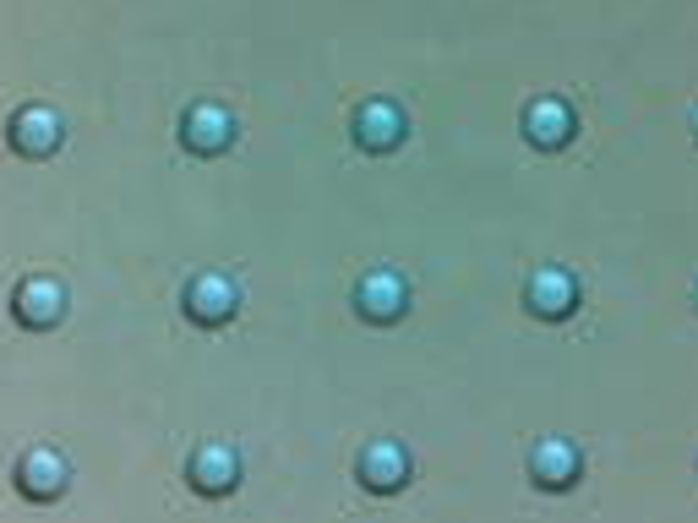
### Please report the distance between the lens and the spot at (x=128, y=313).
Maybe 24.9 centimetres.

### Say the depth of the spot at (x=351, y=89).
24.6 centimetres, roughly.

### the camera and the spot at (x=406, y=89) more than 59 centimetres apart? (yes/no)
No.

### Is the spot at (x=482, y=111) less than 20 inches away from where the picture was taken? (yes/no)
Yes.

